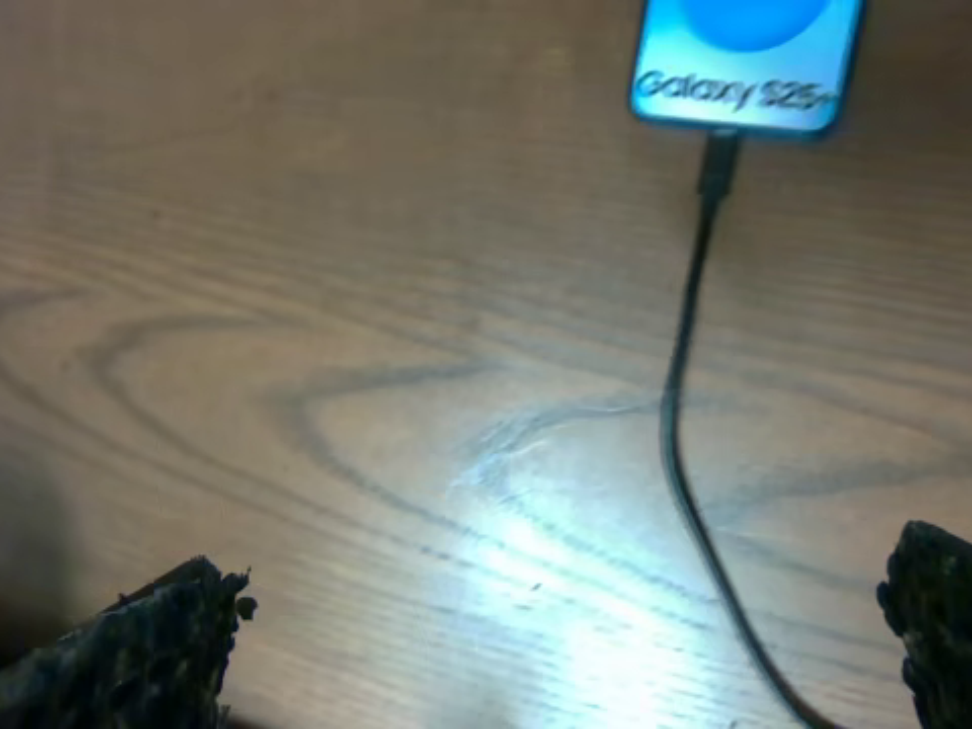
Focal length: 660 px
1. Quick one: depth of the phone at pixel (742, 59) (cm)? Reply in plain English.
Somewhere near 23.2 centimeters.
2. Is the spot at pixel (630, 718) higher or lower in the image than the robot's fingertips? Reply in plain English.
The spot at pixel (630, 718) is lower in the image.
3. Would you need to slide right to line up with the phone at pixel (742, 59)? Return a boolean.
true
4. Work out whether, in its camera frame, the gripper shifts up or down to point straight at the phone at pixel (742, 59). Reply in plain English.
Should be up.
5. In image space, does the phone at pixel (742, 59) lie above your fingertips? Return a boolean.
True.
